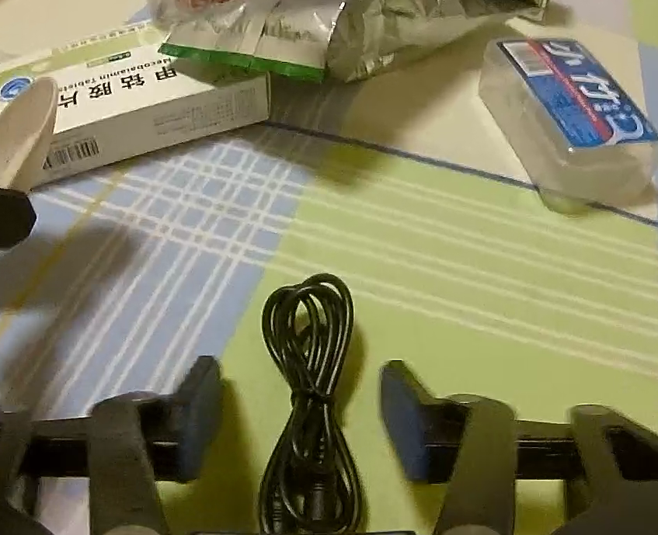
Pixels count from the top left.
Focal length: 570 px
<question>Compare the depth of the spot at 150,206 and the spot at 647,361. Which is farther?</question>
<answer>The spot at 150,206 is further away.</answer>
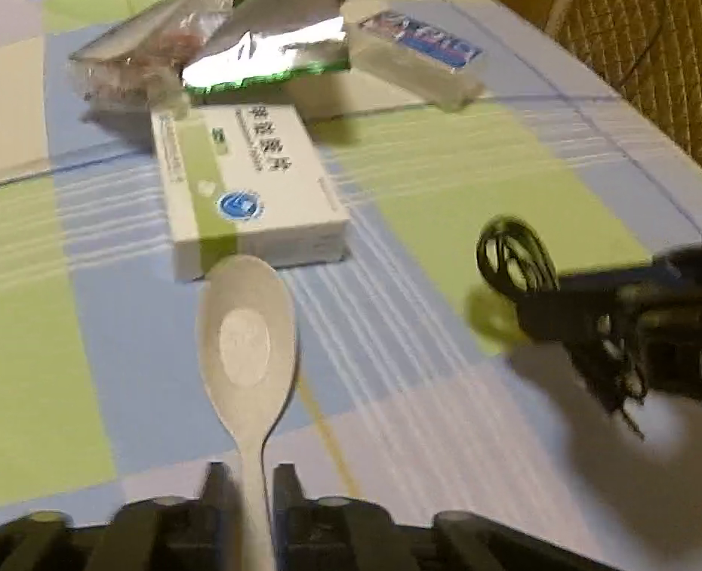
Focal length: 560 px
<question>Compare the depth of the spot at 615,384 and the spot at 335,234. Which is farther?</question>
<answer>The spot at 335,234 is further away.</answer>
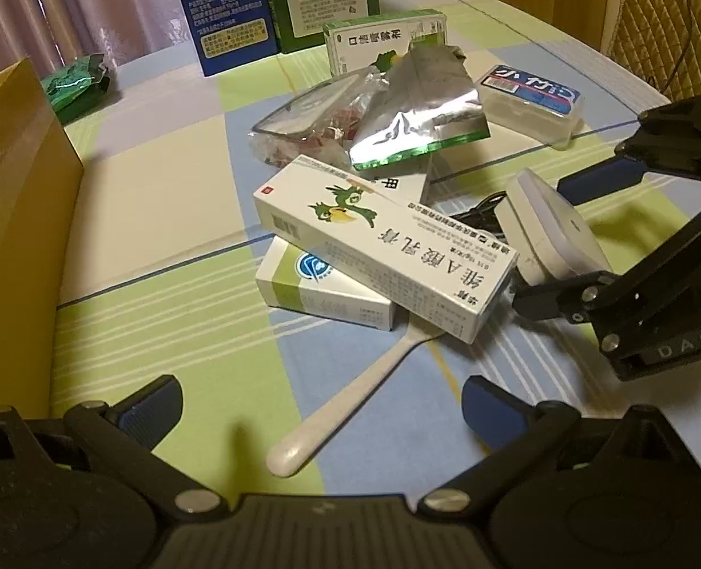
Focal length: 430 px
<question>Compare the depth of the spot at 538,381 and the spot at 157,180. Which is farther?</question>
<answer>The spot at 157,180 is further away.</answer>
